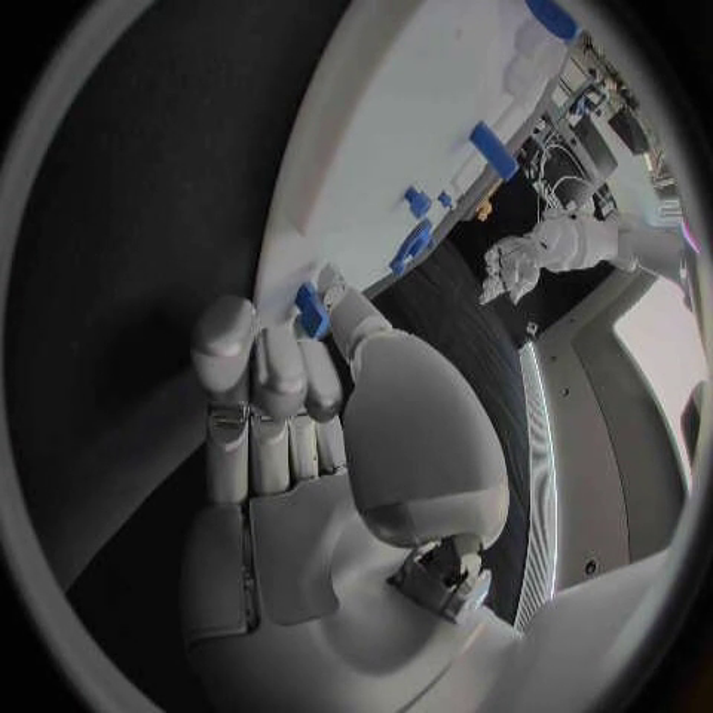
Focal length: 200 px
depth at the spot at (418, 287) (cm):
125
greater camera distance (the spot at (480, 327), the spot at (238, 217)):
spot at (480, 327)
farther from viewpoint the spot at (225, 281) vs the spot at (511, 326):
spot at (511, 326)
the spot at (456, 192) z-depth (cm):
25
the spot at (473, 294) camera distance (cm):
192
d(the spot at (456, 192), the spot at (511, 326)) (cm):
303
